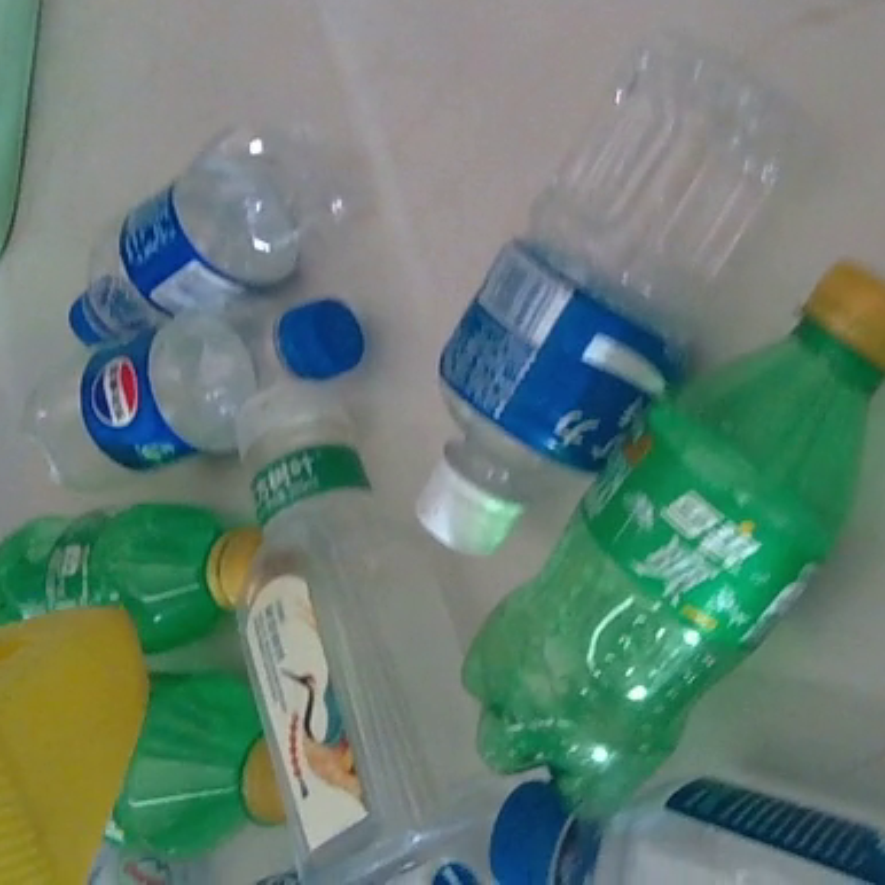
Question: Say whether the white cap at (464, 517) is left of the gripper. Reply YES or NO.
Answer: YES

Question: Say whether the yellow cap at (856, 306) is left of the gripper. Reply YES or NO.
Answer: NO

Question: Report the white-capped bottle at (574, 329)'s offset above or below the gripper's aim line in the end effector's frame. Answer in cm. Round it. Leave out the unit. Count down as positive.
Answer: 3

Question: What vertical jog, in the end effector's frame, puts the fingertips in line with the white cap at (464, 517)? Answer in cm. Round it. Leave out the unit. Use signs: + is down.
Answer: 10

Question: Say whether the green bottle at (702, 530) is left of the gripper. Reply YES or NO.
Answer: NO

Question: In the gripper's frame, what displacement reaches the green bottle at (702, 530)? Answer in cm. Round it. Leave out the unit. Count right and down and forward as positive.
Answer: 3, 6, 10

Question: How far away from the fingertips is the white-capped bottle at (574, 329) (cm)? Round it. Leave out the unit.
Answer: 15

